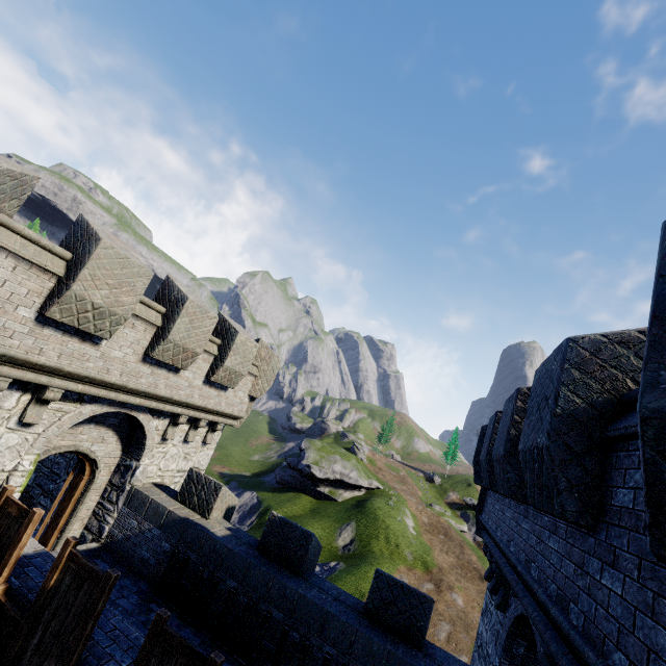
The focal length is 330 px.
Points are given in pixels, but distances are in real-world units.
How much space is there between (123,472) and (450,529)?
1891 inches

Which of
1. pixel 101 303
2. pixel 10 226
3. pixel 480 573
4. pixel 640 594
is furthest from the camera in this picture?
pixel 480 573

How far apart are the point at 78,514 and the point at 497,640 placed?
423 inches

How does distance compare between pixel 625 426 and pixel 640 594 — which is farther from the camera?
pixel 625 426

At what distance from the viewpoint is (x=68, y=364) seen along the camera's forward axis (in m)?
7.08

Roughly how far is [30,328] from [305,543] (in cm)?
767

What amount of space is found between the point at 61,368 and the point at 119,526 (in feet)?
17.3

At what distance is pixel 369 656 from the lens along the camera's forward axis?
670 cm

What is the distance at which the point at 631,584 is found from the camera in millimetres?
2281

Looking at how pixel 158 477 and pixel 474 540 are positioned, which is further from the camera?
pixel 474 540

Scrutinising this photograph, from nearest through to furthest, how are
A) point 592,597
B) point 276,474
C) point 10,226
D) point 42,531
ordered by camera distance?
point 592,597, point 10,226, point 42,531, point 276,474

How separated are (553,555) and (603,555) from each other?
1262 millimetres

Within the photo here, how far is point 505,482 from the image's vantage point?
18.3 ft

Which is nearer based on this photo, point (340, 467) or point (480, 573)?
point (480, 573)

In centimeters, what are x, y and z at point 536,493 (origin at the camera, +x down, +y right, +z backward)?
(185, 234, -383)

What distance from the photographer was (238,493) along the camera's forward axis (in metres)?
49.6

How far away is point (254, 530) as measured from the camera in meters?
40.1

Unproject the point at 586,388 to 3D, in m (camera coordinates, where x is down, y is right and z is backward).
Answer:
(0.56, 2.54, -3.34)

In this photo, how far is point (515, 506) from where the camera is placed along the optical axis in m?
6.05

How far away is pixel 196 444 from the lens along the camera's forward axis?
12.0 metres

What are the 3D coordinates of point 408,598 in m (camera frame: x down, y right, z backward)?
(5.88, 1.67, -7.36)

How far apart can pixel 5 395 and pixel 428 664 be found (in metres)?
9.97

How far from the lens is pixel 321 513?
42.8m
